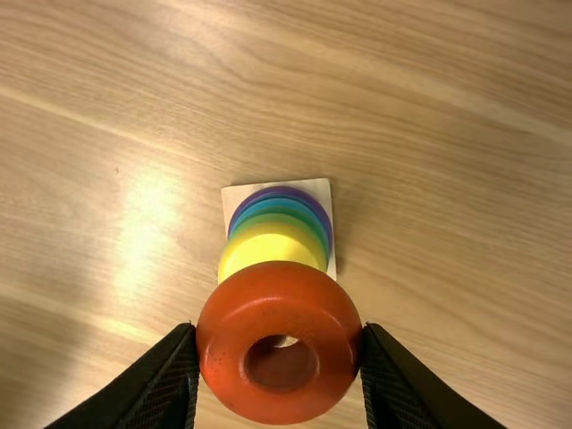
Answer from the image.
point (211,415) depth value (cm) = 31
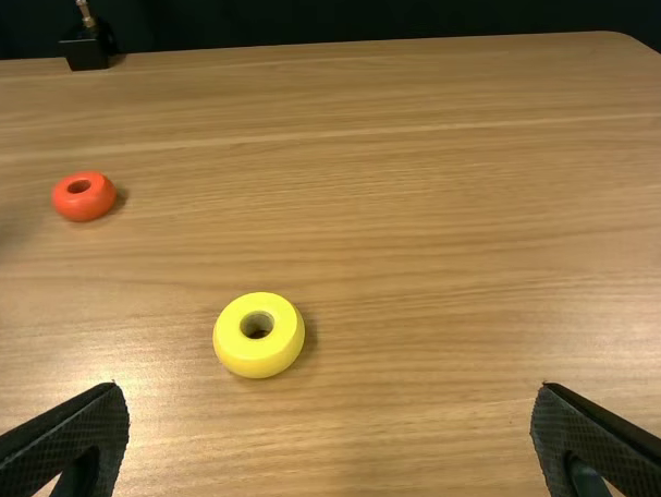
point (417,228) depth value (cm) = 31
